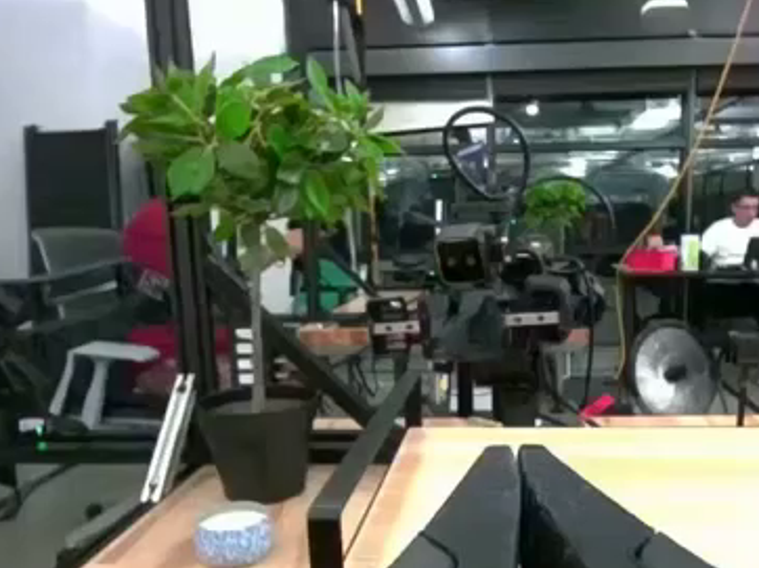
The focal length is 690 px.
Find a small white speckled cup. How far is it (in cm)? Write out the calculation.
Pixel: (231, 539)
Endpoints: (196, 536), (271, 536)
Size in pixels = 271 - 196 = 75 px
Physical size ~ 5.8 cm
Depth = focal length * physical size / size in pixels = 690 * 5.8 / 75 = 53.4 cm
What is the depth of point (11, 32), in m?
2.890
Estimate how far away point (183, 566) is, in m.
0.547
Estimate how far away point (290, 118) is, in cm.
60.6
